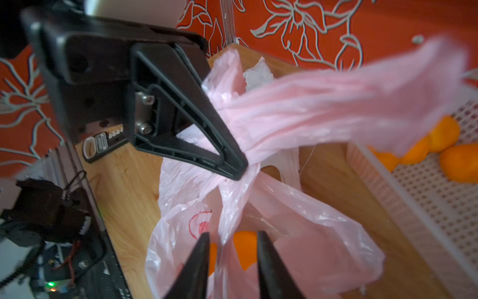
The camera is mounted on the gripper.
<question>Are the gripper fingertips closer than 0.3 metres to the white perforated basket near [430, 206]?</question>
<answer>nope</answer>
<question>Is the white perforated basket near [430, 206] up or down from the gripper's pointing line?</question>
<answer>down</answer>
